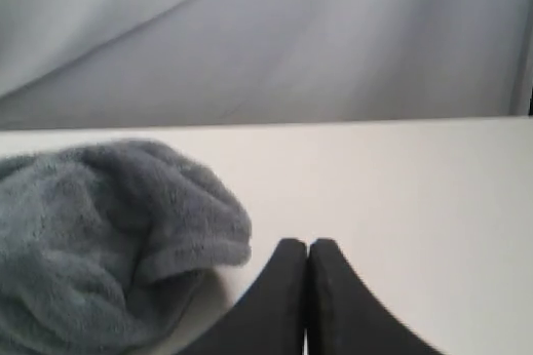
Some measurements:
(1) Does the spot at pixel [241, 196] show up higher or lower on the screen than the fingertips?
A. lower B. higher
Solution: B
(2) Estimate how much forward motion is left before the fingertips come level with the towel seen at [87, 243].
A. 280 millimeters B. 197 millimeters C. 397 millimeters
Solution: B
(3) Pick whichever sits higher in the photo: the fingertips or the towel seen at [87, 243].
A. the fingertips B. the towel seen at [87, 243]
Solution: B
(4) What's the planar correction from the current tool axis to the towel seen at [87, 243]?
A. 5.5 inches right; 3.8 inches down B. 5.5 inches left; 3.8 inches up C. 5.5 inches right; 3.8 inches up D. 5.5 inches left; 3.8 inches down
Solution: D
